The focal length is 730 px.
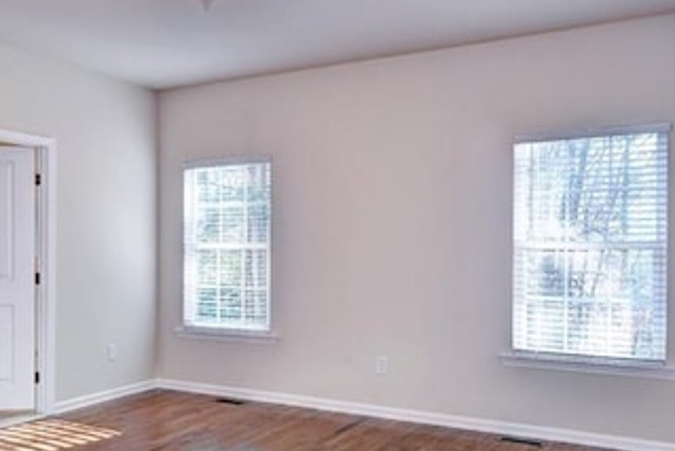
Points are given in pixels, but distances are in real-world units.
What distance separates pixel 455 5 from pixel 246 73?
1.98m

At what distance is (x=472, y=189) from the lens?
17.3 feet

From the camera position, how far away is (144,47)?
508 cm

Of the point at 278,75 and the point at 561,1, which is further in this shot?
the point at 278,75

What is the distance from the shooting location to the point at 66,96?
538 centimetres

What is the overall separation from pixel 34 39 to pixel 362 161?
250cm

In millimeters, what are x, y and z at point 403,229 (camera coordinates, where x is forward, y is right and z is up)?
(5467, 451, -44)

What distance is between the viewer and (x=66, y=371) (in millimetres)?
5285

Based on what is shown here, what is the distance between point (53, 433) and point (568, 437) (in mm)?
3407

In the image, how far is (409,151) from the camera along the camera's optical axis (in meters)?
5.48

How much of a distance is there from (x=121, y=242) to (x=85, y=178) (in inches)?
25.5

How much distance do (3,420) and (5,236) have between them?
1373 millimetres

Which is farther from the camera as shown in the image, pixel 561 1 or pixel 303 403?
pixel 303 403

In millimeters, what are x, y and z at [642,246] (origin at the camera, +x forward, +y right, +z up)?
(4734, 1788, -150)

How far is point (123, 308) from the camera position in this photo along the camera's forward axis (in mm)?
5916

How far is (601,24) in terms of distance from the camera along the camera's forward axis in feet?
16.4

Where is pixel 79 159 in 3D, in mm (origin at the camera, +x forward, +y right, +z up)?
(5496, -2018, 518)

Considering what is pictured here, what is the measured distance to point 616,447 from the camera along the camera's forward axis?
15.7 ft

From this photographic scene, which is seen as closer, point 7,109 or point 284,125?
point 7,109

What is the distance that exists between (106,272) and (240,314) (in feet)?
3.83

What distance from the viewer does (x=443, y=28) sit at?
4.93 meters
